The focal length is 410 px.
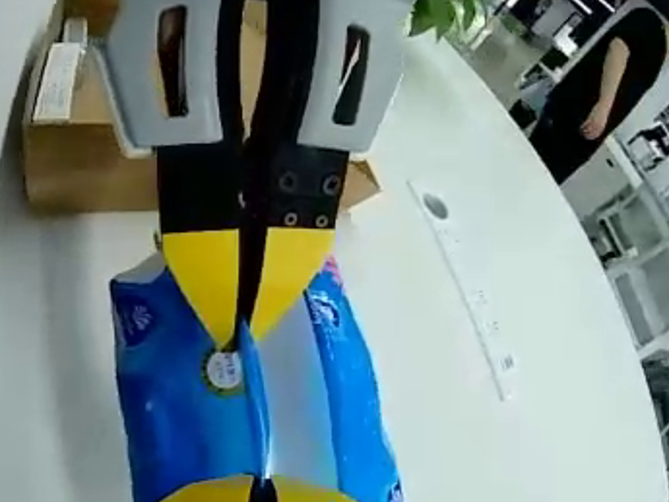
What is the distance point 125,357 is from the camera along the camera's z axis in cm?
13.4

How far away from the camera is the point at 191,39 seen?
3.19 inches

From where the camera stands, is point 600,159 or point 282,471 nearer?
point 282,471

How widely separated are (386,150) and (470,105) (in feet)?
1.502

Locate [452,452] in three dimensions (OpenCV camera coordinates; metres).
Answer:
(0.114, 0.178, 0.330)

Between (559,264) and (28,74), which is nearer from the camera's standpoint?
(28,74)

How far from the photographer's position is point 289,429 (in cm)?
12.6

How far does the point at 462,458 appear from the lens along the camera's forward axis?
33.2 centimetres

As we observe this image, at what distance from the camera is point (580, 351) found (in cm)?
56.3

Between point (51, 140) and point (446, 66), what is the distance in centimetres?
98.5

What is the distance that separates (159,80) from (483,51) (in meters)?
5.506

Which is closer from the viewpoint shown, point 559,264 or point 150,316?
point 150,316

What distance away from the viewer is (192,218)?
0.099 meters

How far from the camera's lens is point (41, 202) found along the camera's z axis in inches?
9.50

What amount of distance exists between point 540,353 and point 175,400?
1.631ft

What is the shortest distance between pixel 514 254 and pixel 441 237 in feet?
0.555

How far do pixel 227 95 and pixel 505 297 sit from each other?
1.603ft

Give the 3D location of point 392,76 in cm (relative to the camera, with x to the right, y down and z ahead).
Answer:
(1.7, -4.7, 10.3)

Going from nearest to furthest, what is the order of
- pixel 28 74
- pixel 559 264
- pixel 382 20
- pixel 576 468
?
pixel 382 20
pixel 28 74
pixel 576 468
pixel 559 264

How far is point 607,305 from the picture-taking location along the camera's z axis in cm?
74.4

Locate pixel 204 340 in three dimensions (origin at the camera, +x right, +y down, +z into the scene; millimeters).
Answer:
(-44, 31, 133)

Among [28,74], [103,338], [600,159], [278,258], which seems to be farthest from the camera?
[600,159]

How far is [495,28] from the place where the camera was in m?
5.125
